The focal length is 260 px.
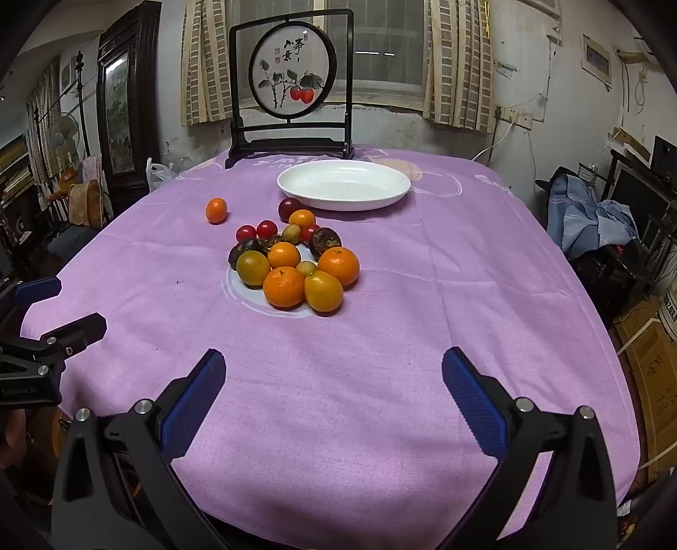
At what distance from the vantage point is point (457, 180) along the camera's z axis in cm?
54.2

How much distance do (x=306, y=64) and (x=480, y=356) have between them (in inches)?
27.83

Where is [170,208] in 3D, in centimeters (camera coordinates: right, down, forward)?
(-34.2, -14.1, 44.9)

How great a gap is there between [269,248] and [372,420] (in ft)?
0.753

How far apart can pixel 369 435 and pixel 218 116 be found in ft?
4.876

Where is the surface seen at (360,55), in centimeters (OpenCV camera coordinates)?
(12.3, -109.5, 94.2)

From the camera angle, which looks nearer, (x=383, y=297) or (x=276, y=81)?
(x=383, y=297)

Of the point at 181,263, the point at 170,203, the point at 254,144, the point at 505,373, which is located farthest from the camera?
the point at 254,144

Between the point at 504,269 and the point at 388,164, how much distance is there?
0.424 meters

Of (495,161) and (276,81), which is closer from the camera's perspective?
(276,81)

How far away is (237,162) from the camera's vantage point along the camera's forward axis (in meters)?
0.692

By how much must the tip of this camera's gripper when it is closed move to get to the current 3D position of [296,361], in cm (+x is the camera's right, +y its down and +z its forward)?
(-3.4, 3.5, 8.0)

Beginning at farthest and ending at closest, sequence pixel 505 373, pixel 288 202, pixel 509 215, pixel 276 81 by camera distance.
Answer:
pixel 276 81, pixel 509 215, pixel 288 202, pixel 505 373

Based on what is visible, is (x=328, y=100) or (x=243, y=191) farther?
(x=328, y=100)

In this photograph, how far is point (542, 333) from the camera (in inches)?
8.59

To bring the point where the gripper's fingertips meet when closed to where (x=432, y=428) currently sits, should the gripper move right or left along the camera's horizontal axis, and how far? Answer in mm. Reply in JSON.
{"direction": "right", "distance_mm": 70}

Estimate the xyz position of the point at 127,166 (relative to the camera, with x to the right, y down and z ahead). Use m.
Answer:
(-1.403, -0.738, 1.218)

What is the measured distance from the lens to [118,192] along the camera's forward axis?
1.330m

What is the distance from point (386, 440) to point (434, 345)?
99 mm

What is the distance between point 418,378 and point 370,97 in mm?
1284

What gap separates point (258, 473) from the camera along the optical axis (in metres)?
0.133

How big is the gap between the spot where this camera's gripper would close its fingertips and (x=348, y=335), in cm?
10.6

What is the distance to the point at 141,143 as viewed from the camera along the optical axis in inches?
44.39

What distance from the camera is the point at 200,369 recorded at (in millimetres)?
86

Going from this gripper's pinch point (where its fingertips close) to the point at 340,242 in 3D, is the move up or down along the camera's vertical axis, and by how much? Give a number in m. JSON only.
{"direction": "up", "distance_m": 0.080}

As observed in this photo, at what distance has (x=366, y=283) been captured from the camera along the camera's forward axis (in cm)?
28.9

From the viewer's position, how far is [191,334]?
226 mm
